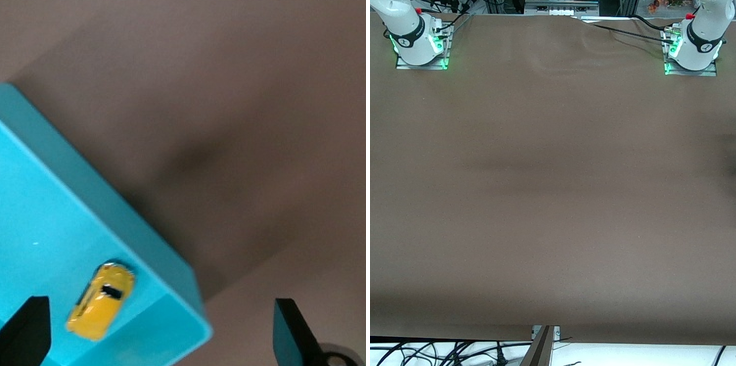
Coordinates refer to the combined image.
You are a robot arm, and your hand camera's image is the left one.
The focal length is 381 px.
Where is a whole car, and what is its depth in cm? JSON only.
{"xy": [101, 299], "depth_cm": 42.4}
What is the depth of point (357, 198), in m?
0.44
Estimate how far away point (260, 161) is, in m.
0.42
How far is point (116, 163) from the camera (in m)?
0.41
